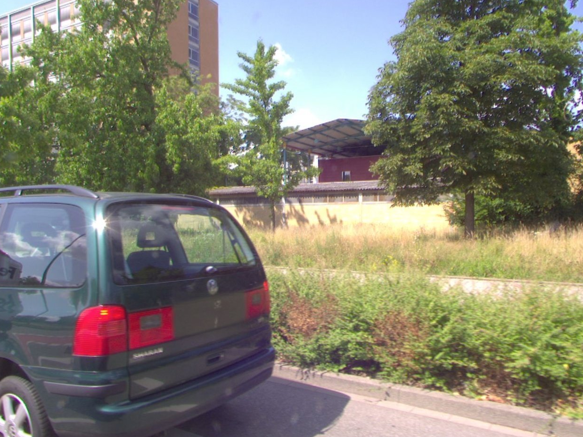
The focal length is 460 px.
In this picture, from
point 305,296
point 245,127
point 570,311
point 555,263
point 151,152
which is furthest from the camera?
point 151,152

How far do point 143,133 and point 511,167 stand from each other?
53.6 feet

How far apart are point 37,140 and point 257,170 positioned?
937 centimetres

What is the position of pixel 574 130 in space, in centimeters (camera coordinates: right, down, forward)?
(1268, -380, 2065)

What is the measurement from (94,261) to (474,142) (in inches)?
538

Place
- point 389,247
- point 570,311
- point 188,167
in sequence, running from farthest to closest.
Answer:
point 188,167, point 389,247, point 570,311

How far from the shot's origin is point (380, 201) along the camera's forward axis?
89.0 feet

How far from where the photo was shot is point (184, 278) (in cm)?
394

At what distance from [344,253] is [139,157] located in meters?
12.7

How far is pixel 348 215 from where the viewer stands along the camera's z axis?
28.1 meters

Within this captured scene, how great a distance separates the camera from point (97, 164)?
2152 cm

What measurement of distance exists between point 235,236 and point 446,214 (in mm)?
23509

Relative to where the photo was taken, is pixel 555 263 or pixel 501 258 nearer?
pixel 555 263

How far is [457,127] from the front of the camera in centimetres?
1382

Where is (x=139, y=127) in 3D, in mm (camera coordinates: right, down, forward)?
(-7194, -4162, 22129)

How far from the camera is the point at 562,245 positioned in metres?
12.4

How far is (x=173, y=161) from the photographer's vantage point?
67.8 feet

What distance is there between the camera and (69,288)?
10.8 feet

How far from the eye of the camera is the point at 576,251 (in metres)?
11.7

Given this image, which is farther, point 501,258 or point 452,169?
point 452,169

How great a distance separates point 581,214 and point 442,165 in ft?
26.6

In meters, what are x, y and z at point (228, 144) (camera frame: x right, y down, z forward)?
(-3.84, -4.34, 28.27)
